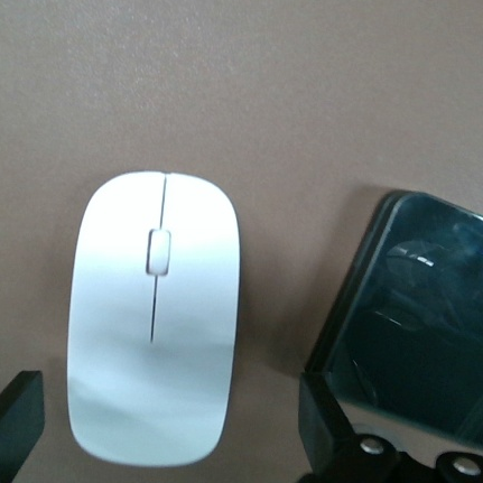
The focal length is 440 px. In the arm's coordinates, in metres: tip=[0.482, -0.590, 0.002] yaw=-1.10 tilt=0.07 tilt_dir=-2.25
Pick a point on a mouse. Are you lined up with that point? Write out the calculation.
Mouse: pixel (154, 315)
Going straight down, the gripper lands at: (172, 381)
Error right in the picture: about -0.007 m
Error up in the picture: about 0.027 m
Picture right, in the arm's axes = (cos(yaw), sin(yaw)) = (cos(-1.10), sin(-1.10)) = (0.454, -0.891)
Picture up, in the arm's axes = (-sin(yaw), cos(yaw)) = (0.891, 0.454)
Move = error right * picture right + error up * picture up = -0.007 * (0.454, -0.891) + 0.027 * (0.891, 0.454) = (0.021, 0.018) m
New position = tip + move = (0.482, -0.590) + (0.021, 0.018) = (0.503, -0.572) m
Distance to move = sqrt(0.021^2 + 0.018^2) = 0.028 m
Lined up (within 0.02 m)? 0.028 >= 0.02, so no
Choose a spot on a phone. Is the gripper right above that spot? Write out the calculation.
Phone: pixel (437, 331)
Going straight down, the gripper lands at: (172, 381)
Error right in the picture: about 0.102 m
Error up in the picture: about 0.017 m
Picture right, in the arm's axes = (cos(yaw), sin(yaw)) = (cos(-1.10), sin(-1.10)) = (0.454, -0.891)
Picture up, in the arm's axes = (-sin(yaw), cos(yaw)) = (0.891, 0.454)
Move = error right * picture right + error up * picture up = 0.102 * (0.454, -0.891) + 0.017 * (0.891, 0.454) = (0.061, -0.083) m
New position = tip + move = (0.482, -0.590) + (0.061, -0.083) = (0.543, -0.673) m
Distance to move = sqrt(0.061^2 + (-0.083)^2) = 0.103 m
Lined up (within 0.02 m)? 0.103 >= 0.02, so no
